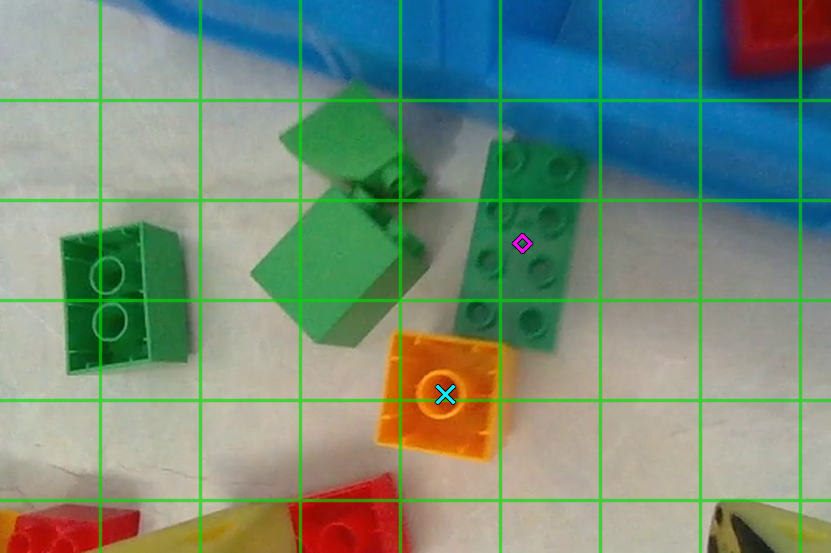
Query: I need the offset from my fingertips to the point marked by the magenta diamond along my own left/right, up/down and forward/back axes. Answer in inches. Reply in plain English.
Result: Looks like 0.3 inches to the right, 0.2 inches up and 4.4 inches forward.
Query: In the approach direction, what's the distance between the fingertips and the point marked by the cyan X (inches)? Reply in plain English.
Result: It's 2.9 inches.
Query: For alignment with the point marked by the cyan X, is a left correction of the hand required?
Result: yes
